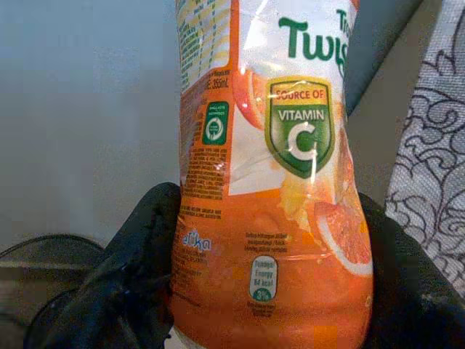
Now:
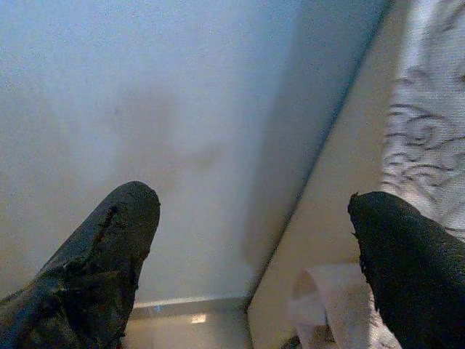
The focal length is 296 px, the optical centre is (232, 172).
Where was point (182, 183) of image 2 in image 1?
hidden
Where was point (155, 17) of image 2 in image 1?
out of view
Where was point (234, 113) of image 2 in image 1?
hidden
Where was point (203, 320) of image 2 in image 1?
hidden
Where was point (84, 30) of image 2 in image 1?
out of view
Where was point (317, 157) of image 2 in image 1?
hidden
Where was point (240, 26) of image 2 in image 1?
out of view
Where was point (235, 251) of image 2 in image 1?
hidden
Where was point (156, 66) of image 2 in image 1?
hidden
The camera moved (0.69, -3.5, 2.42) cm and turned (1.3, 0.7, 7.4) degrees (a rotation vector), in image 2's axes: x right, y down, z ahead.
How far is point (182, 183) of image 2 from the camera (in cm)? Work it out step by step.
Same point in image 1: hidden, so can't triangulate
Depth ≈ 38.9 cm
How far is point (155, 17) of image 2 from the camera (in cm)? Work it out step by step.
Same point in image 1: out of view, so can't triangulate
Depth ≈ 23.5 cm
